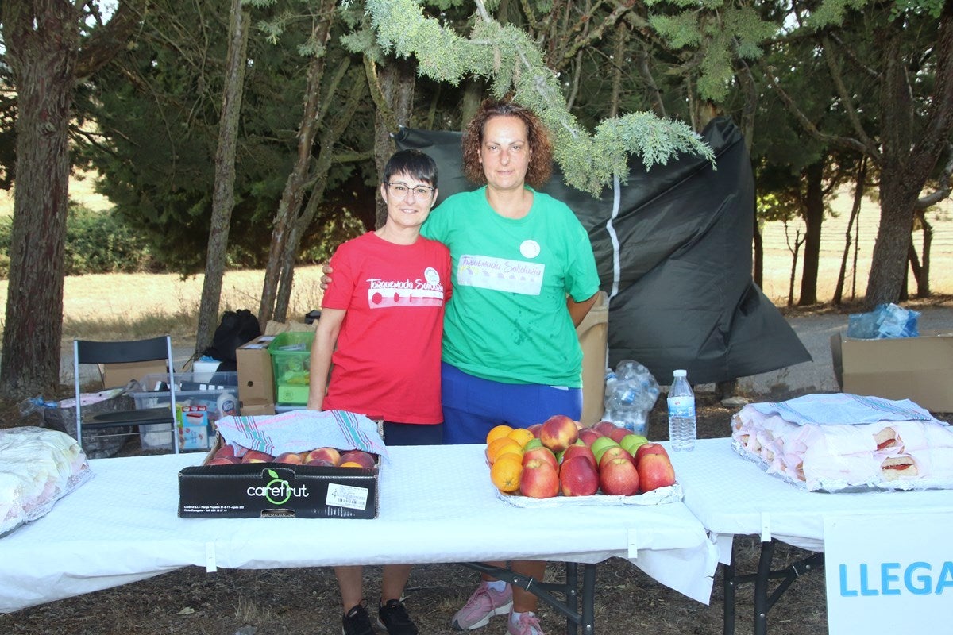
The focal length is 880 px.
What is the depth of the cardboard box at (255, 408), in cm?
575.4
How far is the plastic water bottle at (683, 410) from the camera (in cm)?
272.1
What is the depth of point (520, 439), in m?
2.477
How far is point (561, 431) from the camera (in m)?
2.416
